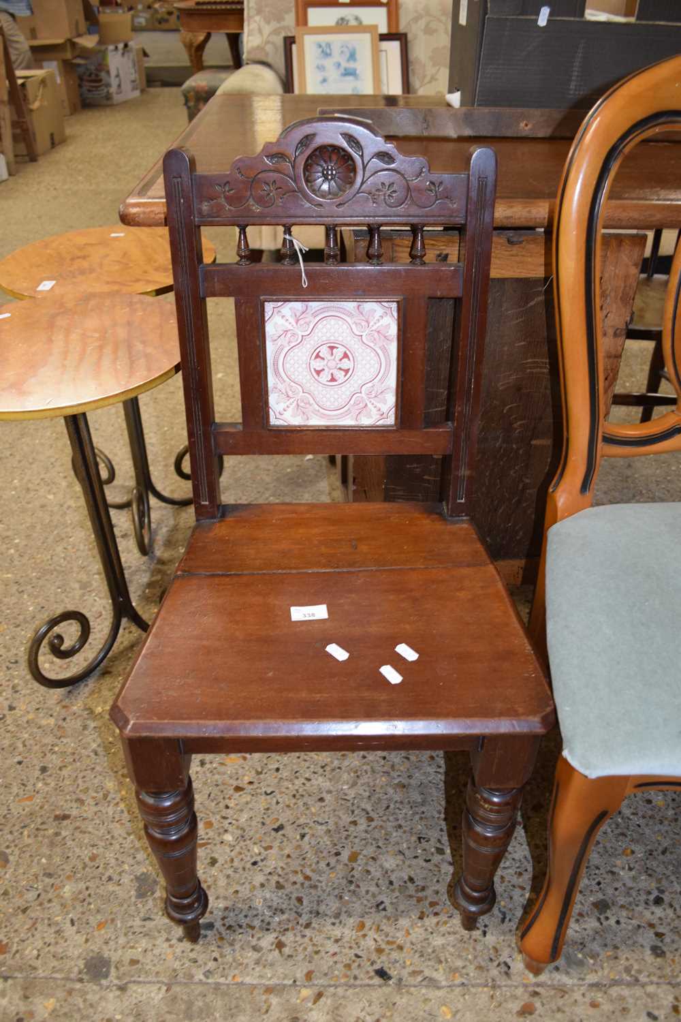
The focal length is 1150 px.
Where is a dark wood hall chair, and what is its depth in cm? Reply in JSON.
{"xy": [333, 553], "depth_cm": 131.6}
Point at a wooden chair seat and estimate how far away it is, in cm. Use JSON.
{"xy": [368, 611], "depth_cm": 122.6}
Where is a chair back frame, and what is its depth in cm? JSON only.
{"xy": [332, 199], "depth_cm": 122.9}
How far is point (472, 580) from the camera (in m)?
1.271
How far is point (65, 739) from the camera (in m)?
1.591
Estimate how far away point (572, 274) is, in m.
1.223
